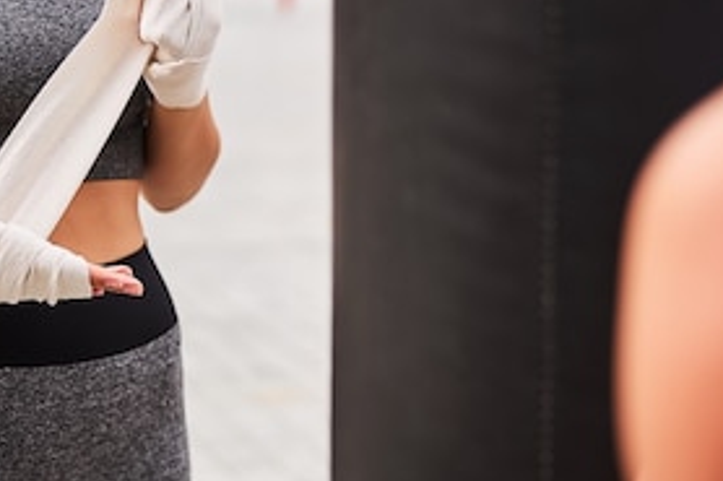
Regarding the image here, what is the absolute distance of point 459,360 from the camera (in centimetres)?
157

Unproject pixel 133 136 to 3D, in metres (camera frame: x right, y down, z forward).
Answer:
(-0.25, -0.11, 2.26)

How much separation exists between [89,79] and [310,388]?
421 centimetres

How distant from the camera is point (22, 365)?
2.11 m

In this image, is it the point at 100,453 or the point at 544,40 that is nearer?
the point at 544,40

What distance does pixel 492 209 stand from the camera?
154cm

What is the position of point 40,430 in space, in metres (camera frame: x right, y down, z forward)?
(-0.32, 0.19, 2.10)

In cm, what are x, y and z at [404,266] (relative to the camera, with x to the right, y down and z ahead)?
(3, 2, 162)

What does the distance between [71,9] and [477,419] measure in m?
0.81

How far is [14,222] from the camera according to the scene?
2.08m

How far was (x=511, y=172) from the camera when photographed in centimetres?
153

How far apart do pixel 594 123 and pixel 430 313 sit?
0.20 meters

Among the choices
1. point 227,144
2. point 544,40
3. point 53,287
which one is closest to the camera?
point 544,40

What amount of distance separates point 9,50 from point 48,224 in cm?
18

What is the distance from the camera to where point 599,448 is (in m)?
1.55

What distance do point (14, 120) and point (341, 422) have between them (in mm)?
585

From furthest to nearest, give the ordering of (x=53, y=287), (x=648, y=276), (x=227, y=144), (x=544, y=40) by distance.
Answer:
1. (x=227, y=144)
2. (x=53, y=287)
3. (x=544, y=40)
4. (x=648, y=276)

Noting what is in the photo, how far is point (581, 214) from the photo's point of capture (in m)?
1.52

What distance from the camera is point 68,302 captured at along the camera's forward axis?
7.05 feet

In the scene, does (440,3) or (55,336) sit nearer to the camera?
(440,3)

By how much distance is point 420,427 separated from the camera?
1618 millimetres

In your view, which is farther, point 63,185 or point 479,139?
point 63,185

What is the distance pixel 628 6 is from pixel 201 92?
34.0 inches
